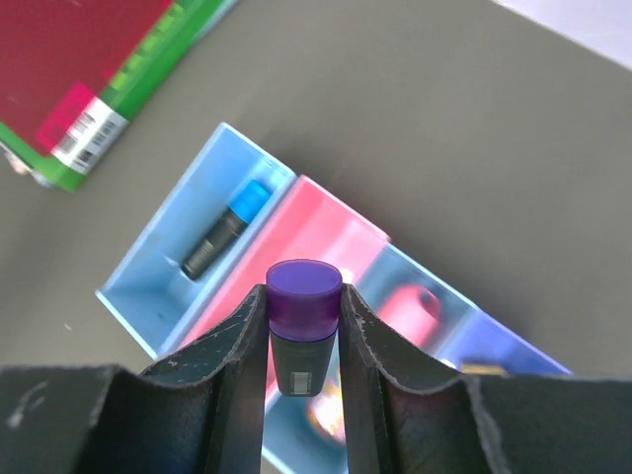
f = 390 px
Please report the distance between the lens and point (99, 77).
36.6 cm
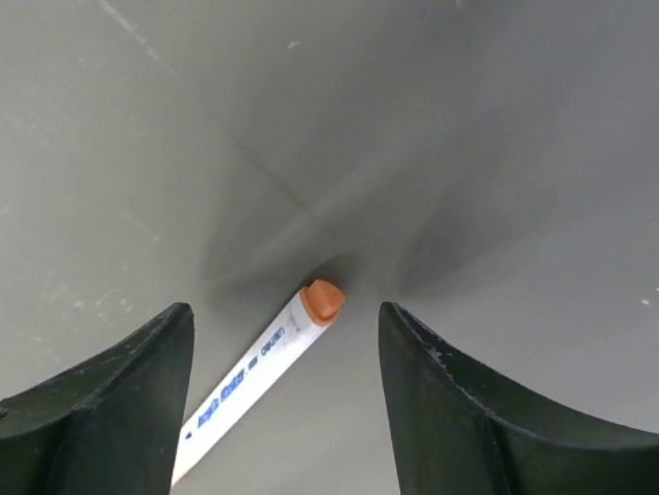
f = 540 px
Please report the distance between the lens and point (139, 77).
12.1 cm
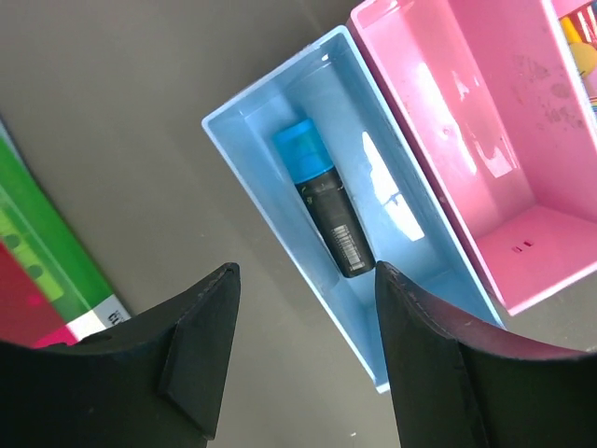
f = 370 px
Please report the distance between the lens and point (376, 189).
24.0 cm
